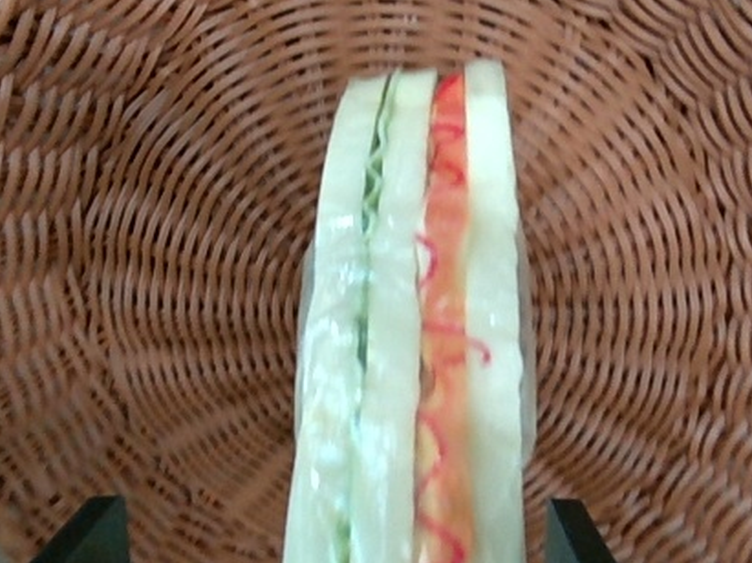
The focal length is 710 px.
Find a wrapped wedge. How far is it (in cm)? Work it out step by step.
Pixel: (407, 403)
Edge pixels: (297, 380), (531, 392)
Size in the image = √((531 − 297)² + (392 − 380)²) = 234 px
True size ≈ 5.1 cm
Depth = focal length × true size ÷ size in the image = 710 × 5.1 ÷ 234 = 15.5 cm
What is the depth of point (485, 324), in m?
0.153
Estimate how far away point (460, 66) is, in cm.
21.7
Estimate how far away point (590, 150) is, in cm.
22.2
